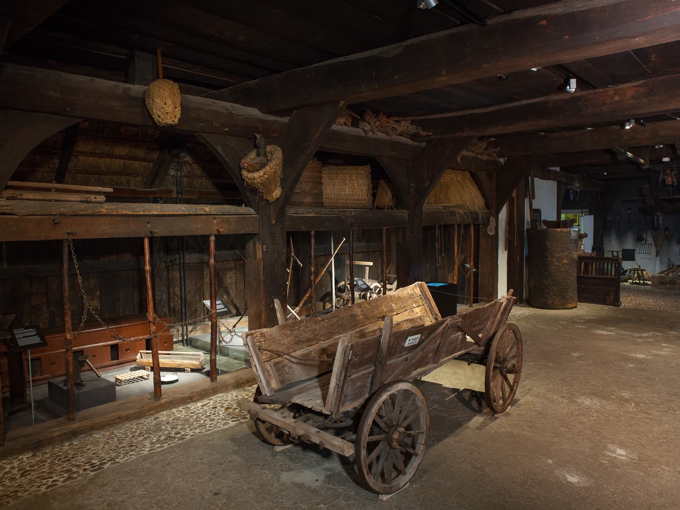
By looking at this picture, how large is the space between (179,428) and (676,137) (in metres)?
6.64

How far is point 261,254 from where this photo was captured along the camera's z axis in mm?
4759

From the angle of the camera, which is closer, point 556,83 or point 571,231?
point 556,83

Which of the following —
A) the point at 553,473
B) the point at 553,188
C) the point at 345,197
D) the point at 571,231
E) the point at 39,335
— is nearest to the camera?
the point at 553,473

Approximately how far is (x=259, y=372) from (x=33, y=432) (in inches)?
73.4

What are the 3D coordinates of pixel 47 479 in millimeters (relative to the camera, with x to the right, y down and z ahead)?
(-1834, 1406, 3041)

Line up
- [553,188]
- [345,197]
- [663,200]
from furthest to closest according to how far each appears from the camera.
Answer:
[663,200] > [553,188] > [345,197]

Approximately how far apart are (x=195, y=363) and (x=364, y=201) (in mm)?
2861

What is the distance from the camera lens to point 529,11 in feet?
9.66

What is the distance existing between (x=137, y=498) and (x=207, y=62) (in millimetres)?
3090

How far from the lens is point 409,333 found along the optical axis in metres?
2.98

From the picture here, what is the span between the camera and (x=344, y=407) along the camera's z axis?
272 centimetres

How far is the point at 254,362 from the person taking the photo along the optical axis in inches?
119

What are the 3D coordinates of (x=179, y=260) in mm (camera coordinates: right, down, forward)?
(-2227, 77, 6776)

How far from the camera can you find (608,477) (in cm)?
310

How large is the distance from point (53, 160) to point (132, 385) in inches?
96.7

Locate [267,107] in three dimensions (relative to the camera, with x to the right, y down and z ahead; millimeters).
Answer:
(-639, -1291, 4290)

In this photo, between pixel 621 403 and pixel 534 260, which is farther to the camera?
pixel 534 260

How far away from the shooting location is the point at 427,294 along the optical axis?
457 cm

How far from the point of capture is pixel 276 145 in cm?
451

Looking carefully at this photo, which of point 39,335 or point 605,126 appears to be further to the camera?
point 605,126

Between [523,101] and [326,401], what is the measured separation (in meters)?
4.21

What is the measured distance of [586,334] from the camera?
690 cm
